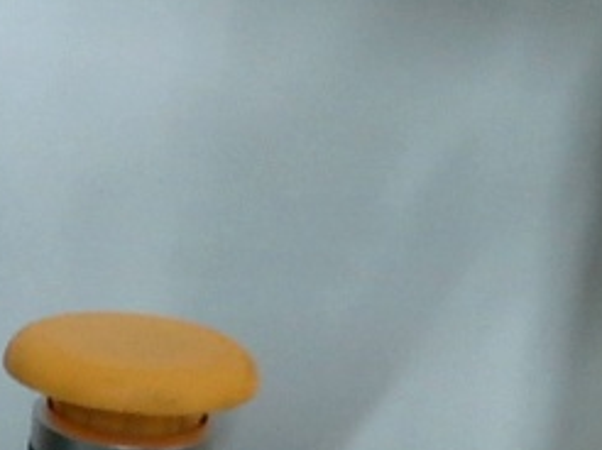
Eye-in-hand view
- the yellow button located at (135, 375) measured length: 3.7cm
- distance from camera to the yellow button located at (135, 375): 13.9cm
